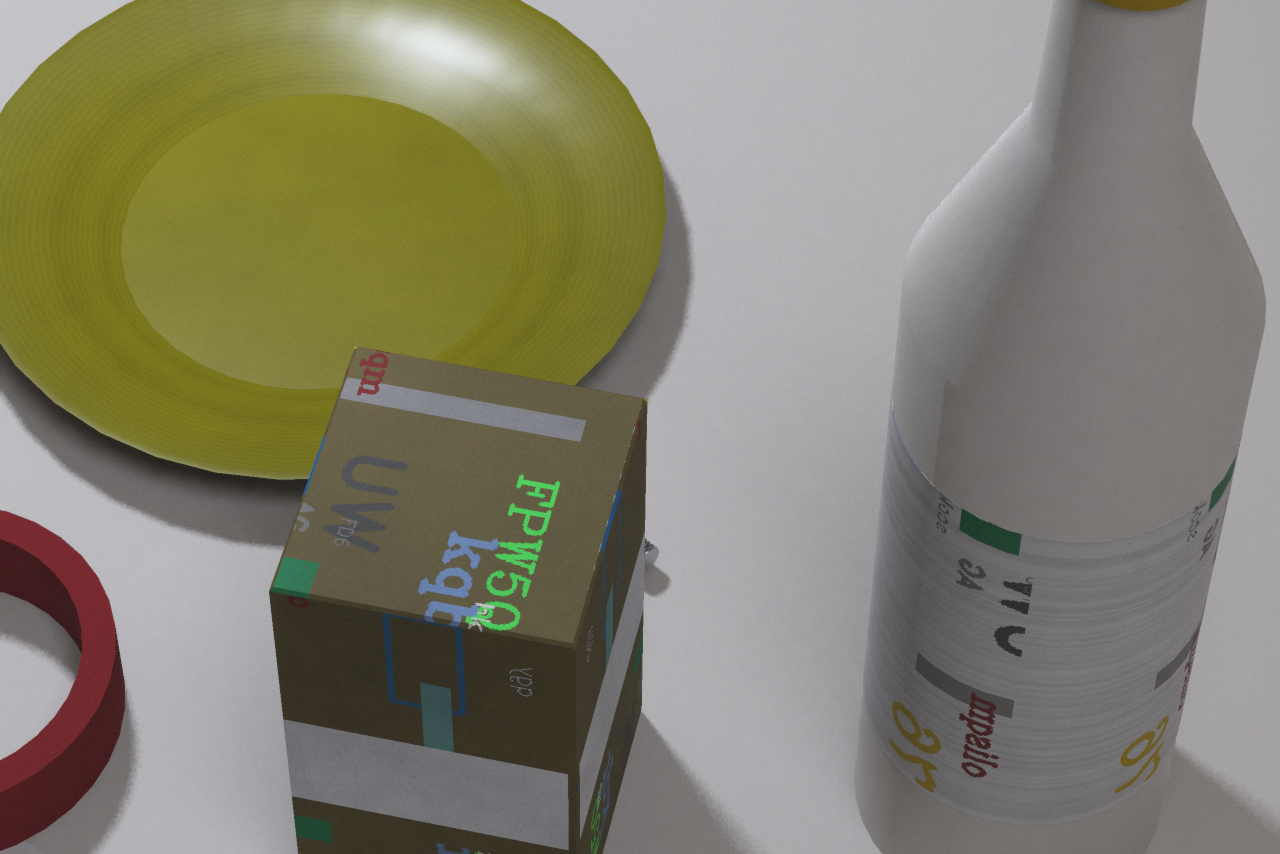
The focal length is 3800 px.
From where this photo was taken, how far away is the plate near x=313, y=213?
about 1050mm
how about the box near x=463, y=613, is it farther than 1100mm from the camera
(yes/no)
no
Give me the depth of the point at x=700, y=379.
about 1020mm
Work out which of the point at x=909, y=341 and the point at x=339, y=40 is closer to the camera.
the point at x=909, y=341
